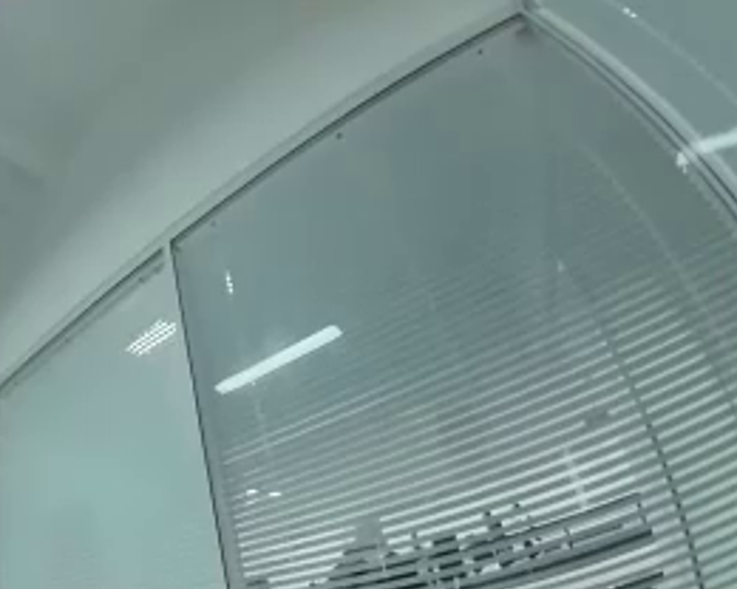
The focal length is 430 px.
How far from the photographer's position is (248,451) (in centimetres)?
88.6

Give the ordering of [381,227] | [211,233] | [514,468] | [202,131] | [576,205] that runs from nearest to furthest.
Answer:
1. [514,468]
2. [576,205]
3. [381,227]
4. [211,233]
5. [202,131]

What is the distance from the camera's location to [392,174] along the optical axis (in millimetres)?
1035

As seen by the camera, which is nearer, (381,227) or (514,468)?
(514,468)

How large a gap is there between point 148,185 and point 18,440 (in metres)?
1.174

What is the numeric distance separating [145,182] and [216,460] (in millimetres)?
1135

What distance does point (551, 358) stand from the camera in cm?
75.8

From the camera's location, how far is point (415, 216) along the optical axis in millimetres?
967

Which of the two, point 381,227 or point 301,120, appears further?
point 301,120

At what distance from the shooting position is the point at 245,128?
4.430 feet

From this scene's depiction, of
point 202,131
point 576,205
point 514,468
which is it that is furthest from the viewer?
point 202,131

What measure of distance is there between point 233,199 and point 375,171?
0.431 m

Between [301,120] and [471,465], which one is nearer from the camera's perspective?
[471,465]

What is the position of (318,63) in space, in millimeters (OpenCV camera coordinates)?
(-116, -727, 1338)

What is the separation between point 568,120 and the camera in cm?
92.0

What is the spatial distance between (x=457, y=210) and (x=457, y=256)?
4.04 inches

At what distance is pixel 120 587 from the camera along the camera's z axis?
82.3 cm

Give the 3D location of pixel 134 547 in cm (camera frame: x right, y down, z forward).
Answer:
(-58.3, 66.4, 86.8)

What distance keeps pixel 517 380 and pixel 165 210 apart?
3.894 ft

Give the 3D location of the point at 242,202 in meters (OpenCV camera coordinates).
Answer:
(-0.343, -0.272, 1.204)

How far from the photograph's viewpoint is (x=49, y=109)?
1.829 m

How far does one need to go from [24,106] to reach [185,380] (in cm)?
191.0

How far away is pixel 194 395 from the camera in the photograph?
3.308ft
